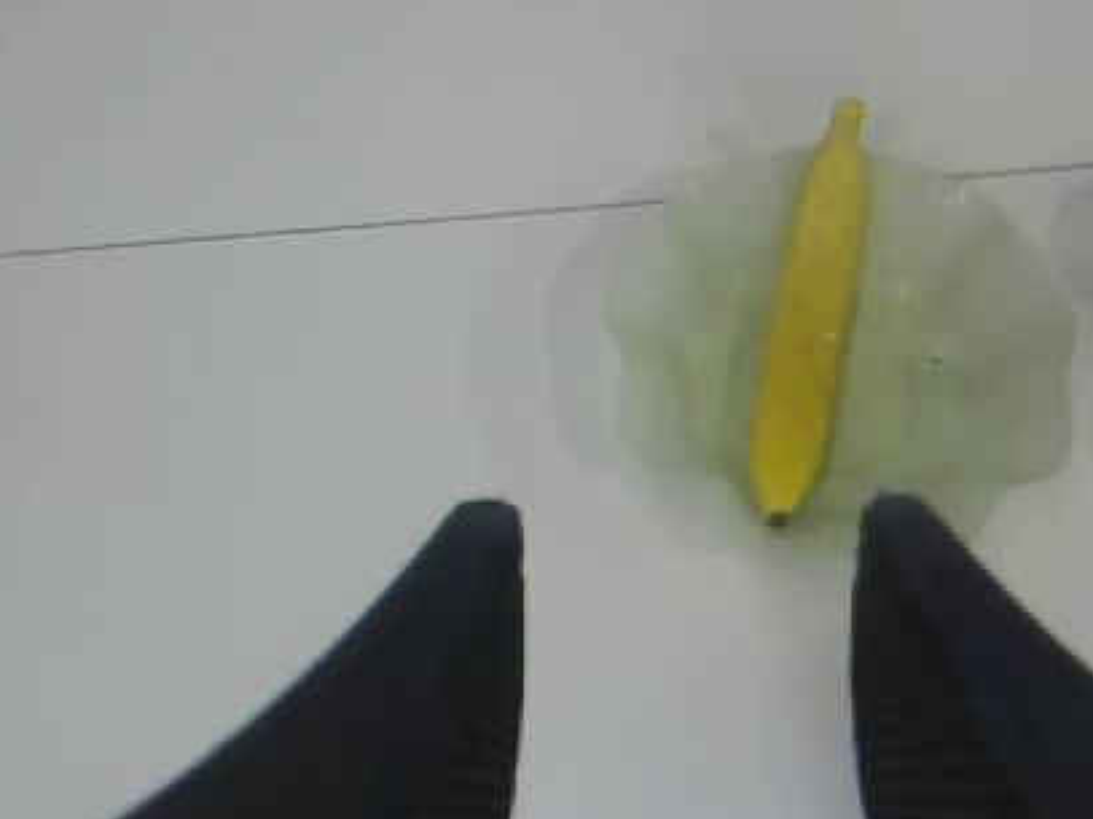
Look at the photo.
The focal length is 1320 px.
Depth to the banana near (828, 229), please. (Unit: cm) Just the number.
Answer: 63.2
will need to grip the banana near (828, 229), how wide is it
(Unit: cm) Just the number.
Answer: 3.7
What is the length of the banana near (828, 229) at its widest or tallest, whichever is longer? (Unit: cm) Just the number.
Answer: 19.7
